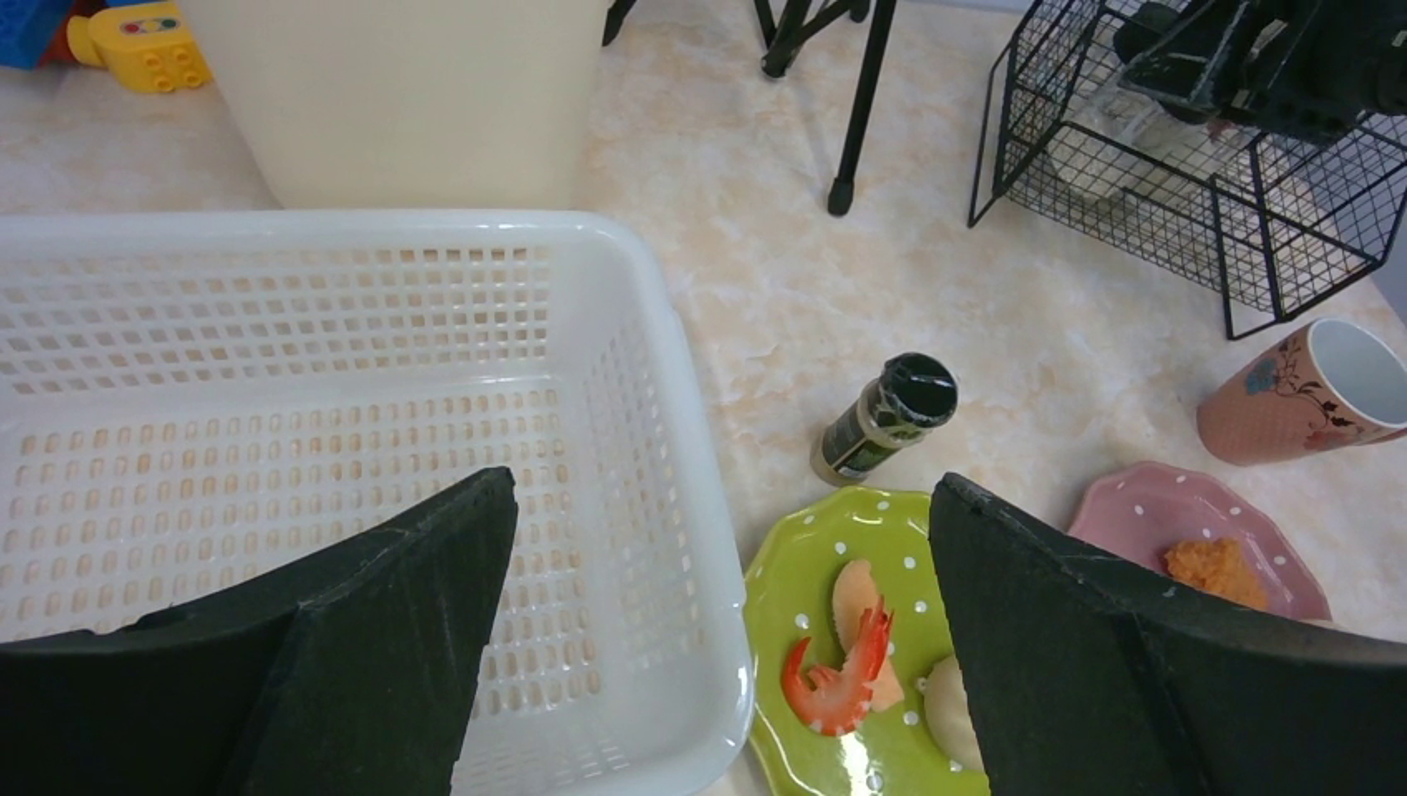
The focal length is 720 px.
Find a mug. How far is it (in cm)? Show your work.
Position in the image: (1316, 397)
Endpoints: (1289, 336), (1312, 451)
Span in the image = √((1312 - 1289)² + (451 - 336)²) = 117 px
Real span ≈ 7.8 cm
Distance from the camera = focal length · real span / span in the image = 720 · 7.8 / 117 = 48.0 cm
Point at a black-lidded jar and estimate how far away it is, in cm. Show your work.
Position in the image: (906, 405)
Endpoints: (861, 391), (901, 448)
Span in the image = √((901 - 861)² + (448 - 391)²) = 70 px
Real span ≈ 3.7 cm
Distance from the camera = focal length · real span / span in the image = 720 · 3.7 / 70 = 38.1 cm
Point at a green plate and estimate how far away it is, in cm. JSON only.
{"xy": [866, 523], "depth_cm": 42.4}
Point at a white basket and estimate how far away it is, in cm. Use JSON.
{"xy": [276, 365], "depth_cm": 36.4}
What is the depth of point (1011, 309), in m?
0.550
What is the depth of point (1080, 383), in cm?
53.2
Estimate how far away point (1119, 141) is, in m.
0.508
